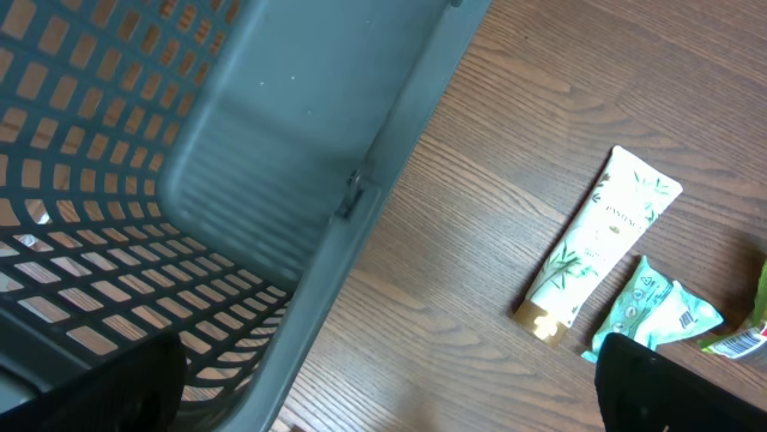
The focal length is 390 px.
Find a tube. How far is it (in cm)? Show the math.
Pixel: (635, 192)
Opposite edges: (541, 338), (649, 166)
Span in pixels = sqrt((649 - 541)^2 + (338 - 166)^2) = 203 px
Actual span: about 21.1 cm
Distance = focal length * actual span / span in pixels = 390 * 21.1 / 203 = 40.5 cm
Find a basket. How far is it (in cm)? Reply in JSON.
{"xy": [209, 137], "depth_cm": 46.3}
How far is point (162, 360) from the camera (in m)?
0.080
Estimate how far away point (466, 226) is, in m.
0.427
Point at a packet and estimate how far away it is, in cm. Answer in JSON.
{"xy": [659, 313], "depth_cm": 36.6}
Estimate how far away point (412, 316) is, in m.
0.432
